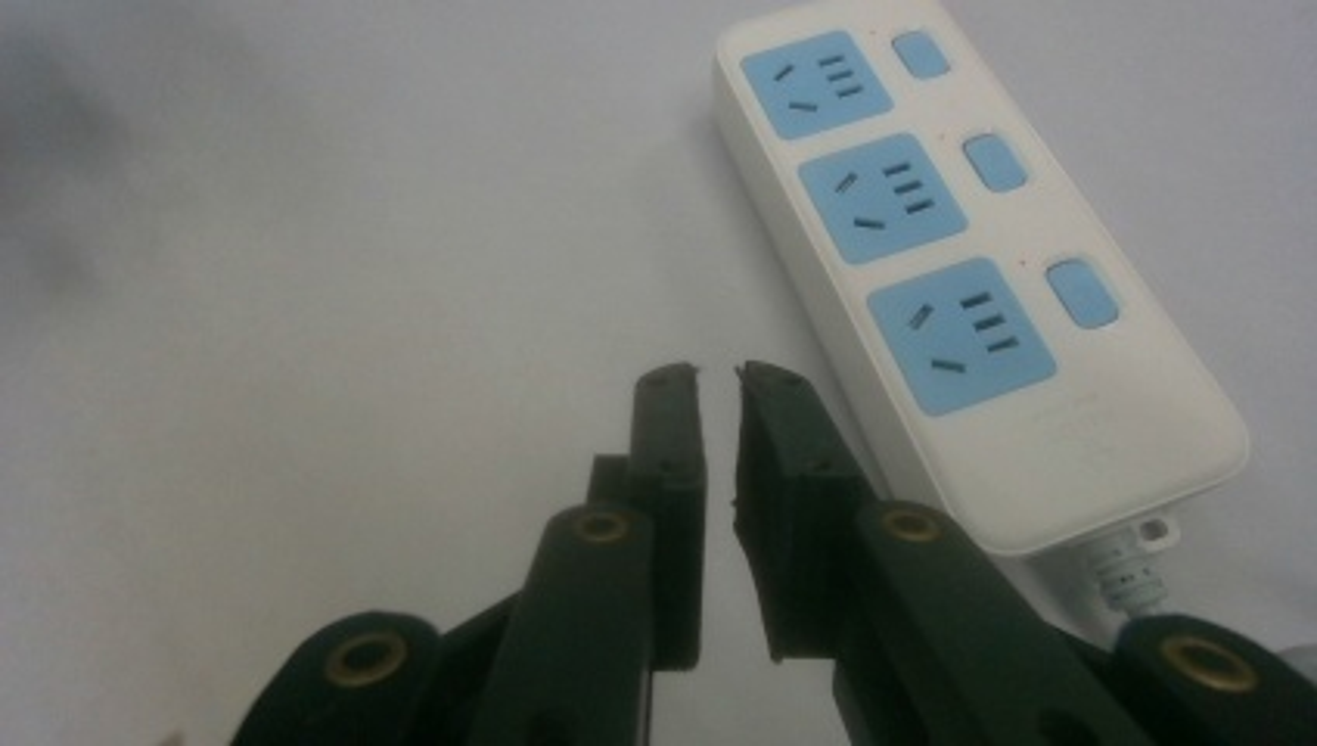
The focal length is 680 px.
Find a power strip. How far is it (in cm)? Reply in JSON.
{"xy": [1048, 418], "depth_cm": 15.0}
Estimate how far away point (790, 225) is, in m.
0.18
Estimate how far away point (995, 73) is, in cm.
22.8
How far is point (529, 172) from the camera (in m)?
0.22
